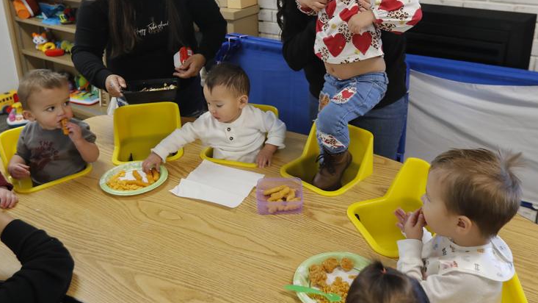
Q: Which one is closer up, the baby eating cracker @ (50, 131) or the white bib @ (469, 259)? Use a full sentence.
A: Out of the baby eating cracker @ (50, 131) and the white bib @ (469, 259), closest to the camera is the white bib.
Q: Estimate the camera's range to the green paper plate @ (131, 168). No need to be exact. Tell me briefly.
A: The green paper plate @ (131, 168) sits 186 centimeters from the camera.
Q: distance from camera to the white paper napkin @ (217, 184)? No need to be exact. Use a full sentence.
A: The white paper napkin @ (217, 184) is at a depth of 177 centimeters.
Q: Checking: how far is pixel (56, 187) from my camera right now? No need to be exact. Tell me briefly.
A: Pixel (56, 187) is at a depth of 178 centimeters.
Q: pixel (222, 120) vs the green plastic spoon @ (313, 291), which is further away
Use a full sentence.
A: From the camera's viewpoint, the farther of pixel (222, 120) and the green plastic spoon @ (313, 291) is pixel (222, 120).
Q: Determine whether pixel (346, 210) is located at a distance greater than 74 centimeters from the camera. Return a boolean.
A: true
